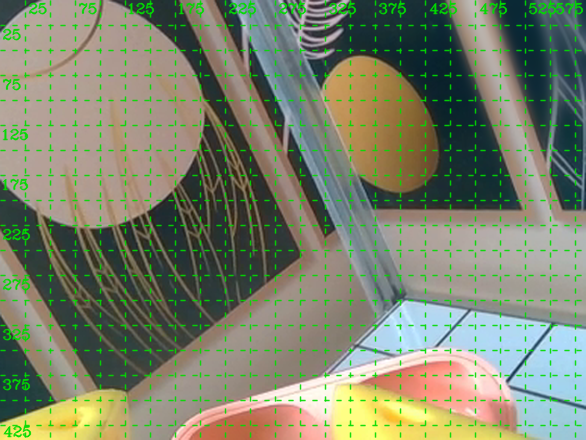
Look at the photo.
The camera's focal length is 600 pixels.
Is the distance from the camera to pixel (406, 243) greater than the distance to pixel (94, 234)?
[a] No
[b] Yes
b
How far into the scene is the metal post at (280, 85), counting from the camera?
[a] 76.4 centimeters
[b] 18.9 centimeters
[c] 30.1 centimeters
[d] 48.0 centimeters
a
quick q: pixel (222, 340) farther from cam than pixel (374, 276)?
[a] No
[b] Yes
a
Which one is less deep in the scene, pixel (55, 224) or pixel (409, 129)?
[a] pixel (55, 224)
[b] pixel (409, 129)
a
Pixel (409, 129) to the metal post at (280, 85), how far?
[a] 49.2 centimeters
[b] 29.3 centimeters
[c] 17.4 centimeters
c
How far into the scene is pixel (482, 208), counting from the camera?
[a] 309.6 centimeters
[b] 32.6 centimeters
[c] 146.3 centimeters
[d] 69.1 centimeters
d
